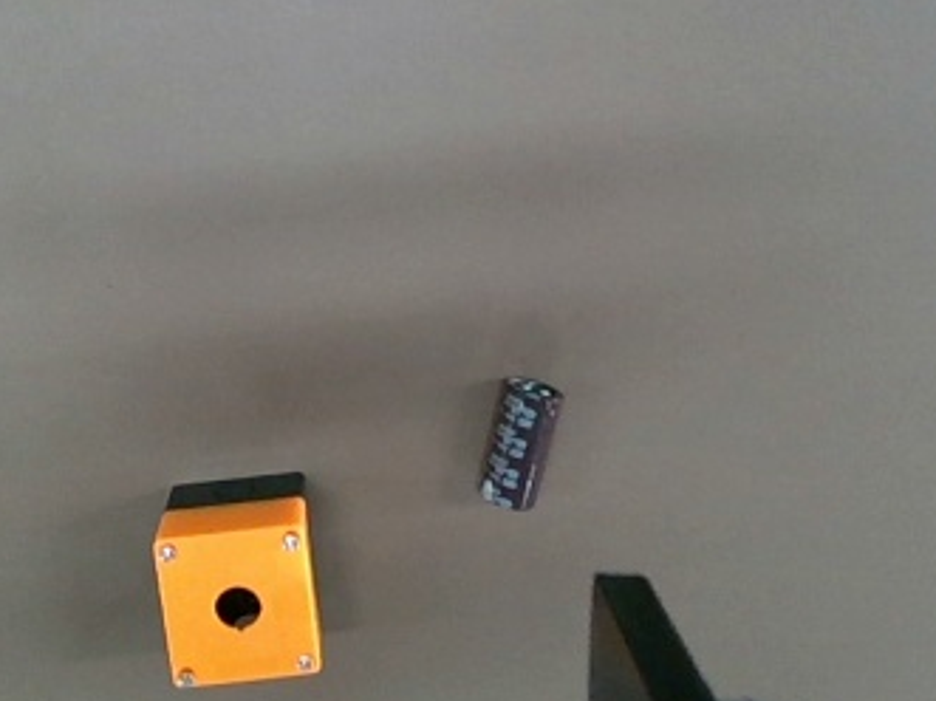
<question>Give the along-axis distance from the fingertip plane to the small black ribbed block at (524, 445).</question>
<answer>The gripper's remaining advance to be level with the small black ribbed block at (524, 445) is 37.6 centimeters.</answer>
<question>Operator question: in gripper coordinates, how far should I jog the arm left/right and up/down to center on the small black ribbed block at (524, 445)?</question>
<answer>The sideways and vertical offset from the gripper's axis to the small black ribbed block at (524, 445) is 10.1 centimeters right and 10.7 centimeters down.</answer>
